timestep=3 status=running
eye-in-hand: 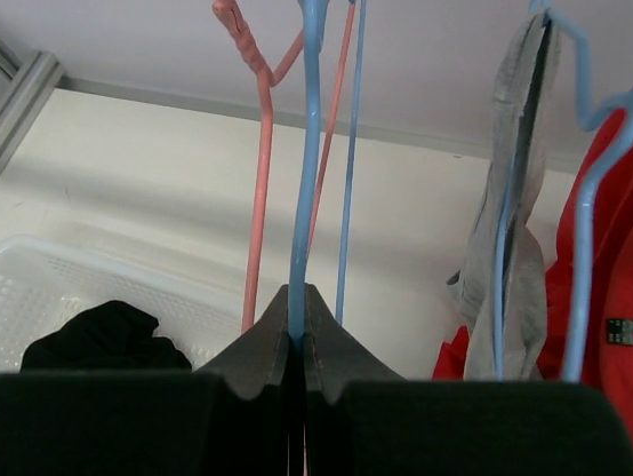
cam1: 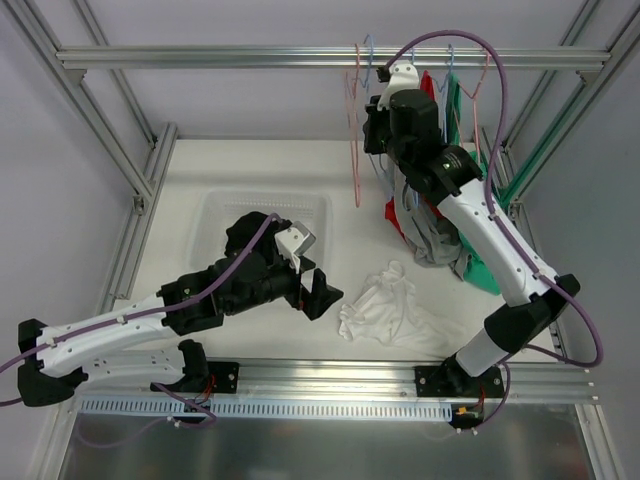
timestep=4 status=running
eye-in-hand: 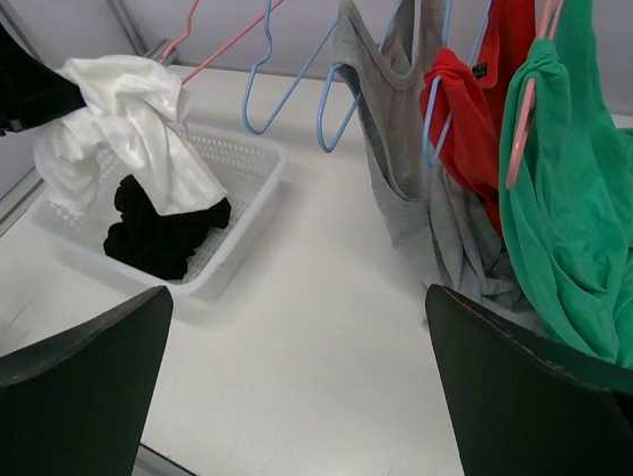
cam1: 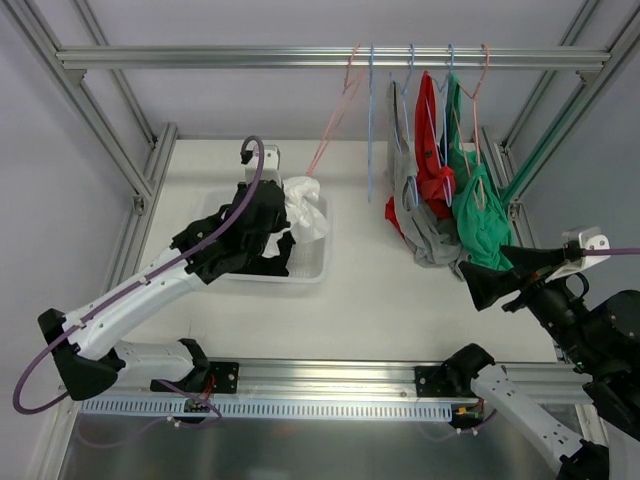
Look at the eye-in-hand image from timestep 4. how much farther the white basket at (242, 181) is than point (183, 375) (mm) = 155
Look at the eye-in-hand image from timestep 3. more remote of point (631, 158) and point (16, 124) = point (16, 124)
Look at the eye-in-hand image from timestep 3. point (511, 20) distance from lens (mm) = 444
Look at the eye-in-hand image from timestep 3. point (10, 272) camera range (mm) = 492
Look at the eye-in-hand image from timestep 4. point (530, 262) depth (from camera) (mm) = 363
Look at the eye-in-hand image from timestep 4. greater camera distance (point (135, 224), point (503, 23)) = point (135, 224)
